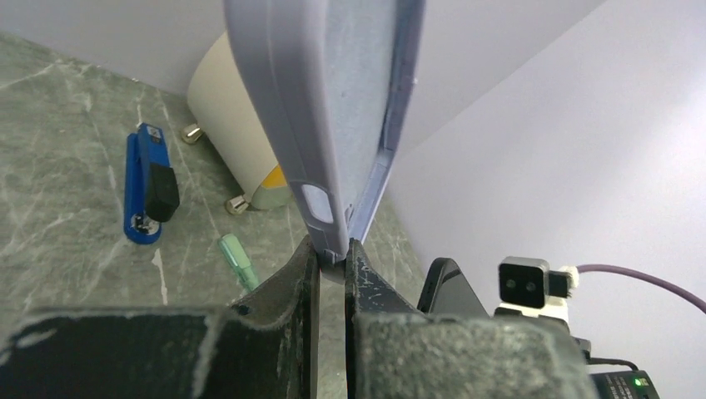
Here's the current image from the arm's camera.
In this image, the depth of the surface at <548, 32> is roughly 765 millimetres.
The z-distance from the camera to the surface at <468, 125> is 887 millimetres.
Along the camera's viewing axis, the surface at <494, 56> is 765 millimetres out.
